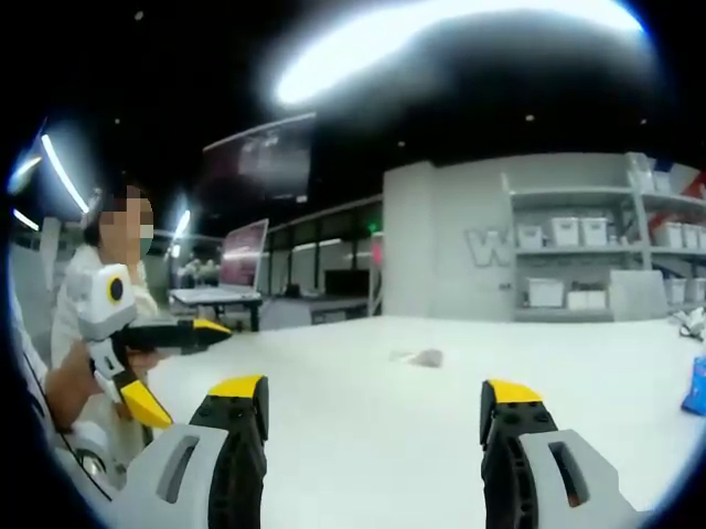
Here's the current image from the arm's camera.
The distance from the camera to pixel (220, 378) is 31.8 centimetres.
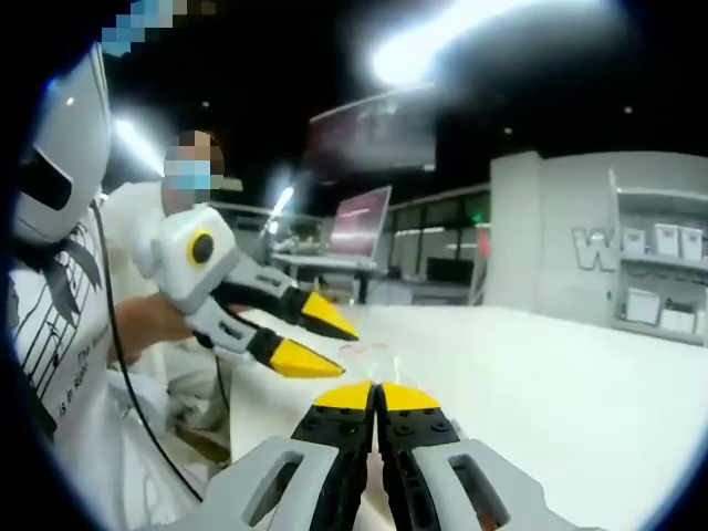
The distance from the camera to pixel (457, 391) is 23.1 centimetres.
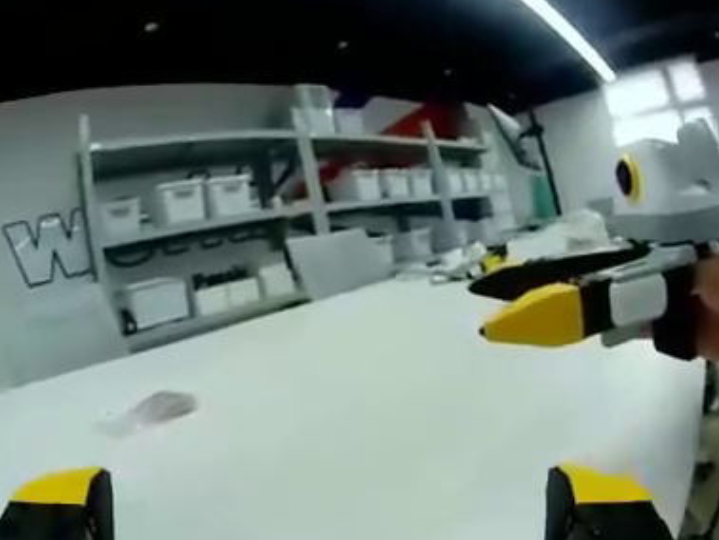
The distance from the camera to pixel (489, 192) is 456.2 centimetres.
